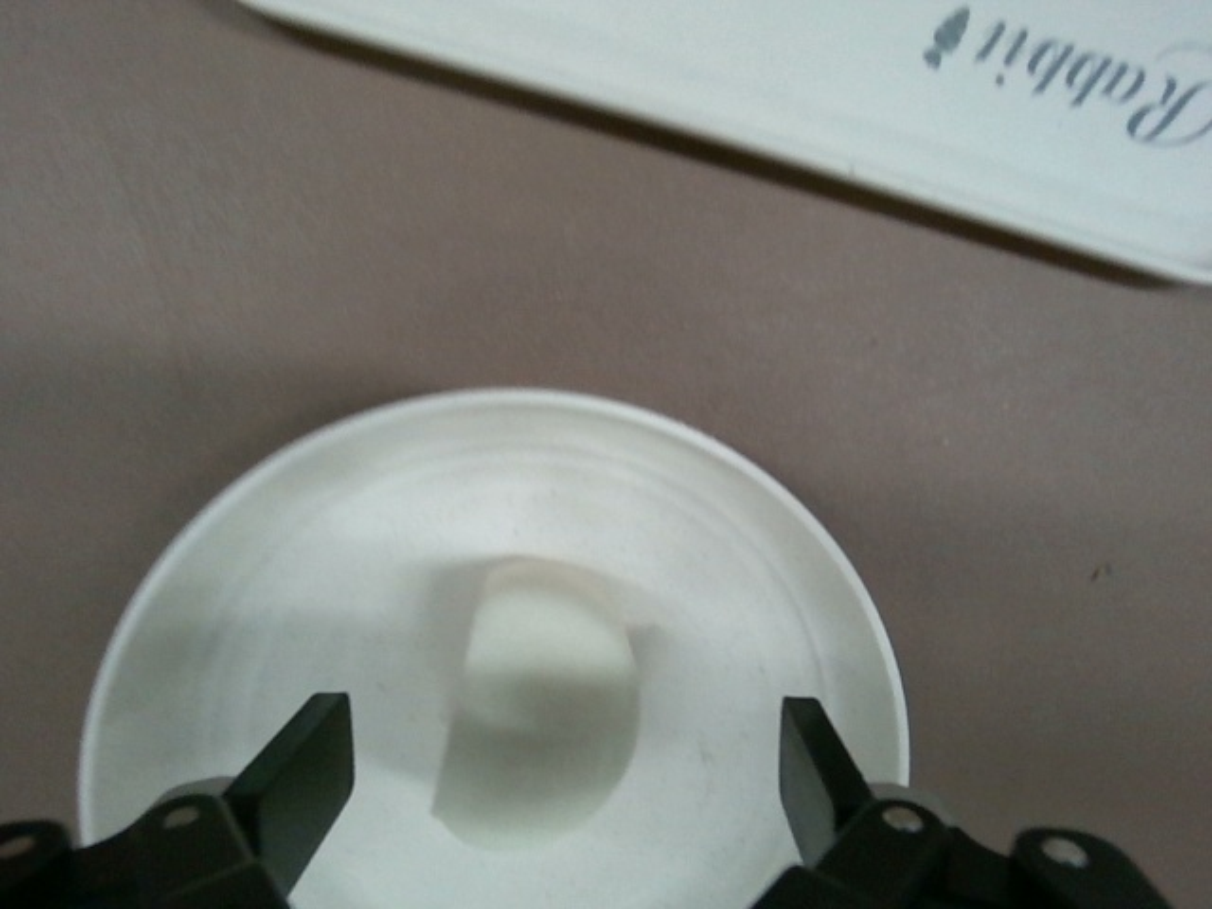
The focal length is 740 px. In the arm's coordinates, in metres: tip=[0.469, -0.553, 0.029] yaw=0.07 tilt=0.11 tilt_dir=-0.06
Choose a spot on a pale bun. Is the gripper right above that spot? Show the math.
Pale bun: at (540, 684)
Spot straight below the gripper: (561, 698)
Offset right in the image ≈ -0.006 m
Offset up in the image ≈ 0.004 m
Image right, in the arm's axes = (cos(yaw), sin(yaw)) = (cos(0.07), sin(0.07)) = (0.998, 0.070)
Image up, in the arm's axes = (-sin(yaw), cos(yaw)) = (-0.070, 0.998)
Move = offset right × image right + offset up × image up = -0.006 × (0.998, 0.070) + 0.004 × (-0.070, 0.998) = (-0.006, 0.004) m
Target = tip + move = (0.469, -0.553) + (-0.006, 0.004) = (0.463, -0.549) m
Distance to move = √((-0.006)² + 0.004²) = 0.007 m
Lined up (within 0.02 m)? 0.007 < 0.02, so yes
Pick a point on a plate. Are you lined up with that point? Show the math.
Plate: at (476, 415)
Spot straight below the gripper: (561, 698)
Offset right in the image ≈ -0.018 m
Offset up in the image ≈ 0.072 m
Image right, in the arm's axes = (cos(yaw), sin(yaw)) = (cos(0.07), sin(0.07)) = (0.998, 0.070)
Image up, in the arm's axes = (-sin(yaw), cos(yaw)) = (-0.070, 0.998)
Move = offset right × image right + offset up × image up = -0.018 × (0.998, 0.070) + 0.072 × (-0.070, 0.998) = (-0.023, 0.071) m
Target = tip + move = (0.469, -0.553) + (-0.023, 0.071) = (0.446, -0.482) m
Distance to move = √((-0.023)² + 0.071²) = 0.075 m
Lined up (within 0.02 m)? 0.075 ≥ 0.02, so no
